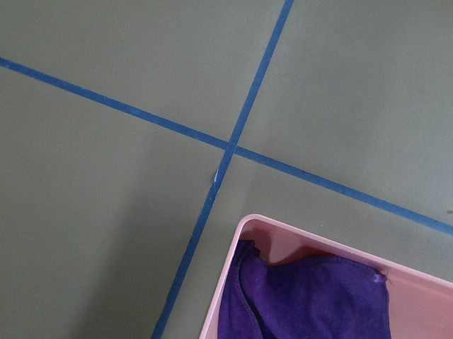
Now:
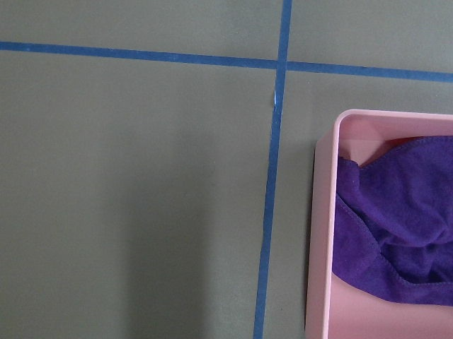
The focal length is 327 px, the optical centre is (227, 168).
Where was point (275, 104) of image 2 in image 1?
[214, 182]
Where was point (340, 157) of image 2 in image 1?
[256, 249]
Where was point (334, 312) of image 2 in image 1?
out of view
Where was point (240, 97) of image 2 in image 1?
[184, 165]
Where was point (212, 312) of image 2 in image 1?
out of view
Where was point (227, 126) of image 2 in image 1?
[164, 188]
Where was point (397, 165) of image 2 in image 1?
[306, 275]
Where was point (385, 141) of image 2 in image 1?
[304, 247]
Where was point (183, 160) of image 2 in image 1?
[112, 209]
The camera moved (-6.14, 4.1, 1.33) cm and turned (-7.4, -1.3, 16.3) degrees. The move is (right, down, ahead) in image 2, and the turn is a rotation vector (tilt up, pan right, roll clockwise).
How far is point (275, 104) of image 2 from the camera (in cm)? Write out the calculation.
In image 1: (214, 182)
Lens distortion: small
Corrected for the turn = (214, 182) rotated by (7.4, 1.3, -16.3) degrees = (220, 142)
Shift in x = 220 - 275 = -55 px
Pixels from centre = 220 - 227 = -7 px
Depth = (focal length * move right - pixels from centre * move ahead) / shift = (327 * (-6.14) - (-7) * 1.33) / (-55) = (-2007.78 - (-9.31)) / (-55) = -1998.47 / (-55) = 36.3 cm
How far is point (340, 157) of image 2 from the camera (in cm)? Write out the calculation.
In image 1: (256, 249)
Lens distortion: small
Corrected for the turn = (256, 249) rotated by (7.4, 1.3, -16.3) degrees = (278, 194)
Shift in x = 278 - 340 = -62 px
Pixels from centre = 278 - 227 = 51 px
Depth = (focal length * move right - pixels from centre * move ahead) / shift = (327 * (-6.14) - 51 * 1.33) / (-62) = (-2007.78 - 67.83) / (-62) = -2075.61 / (-62) = 33.5 cm
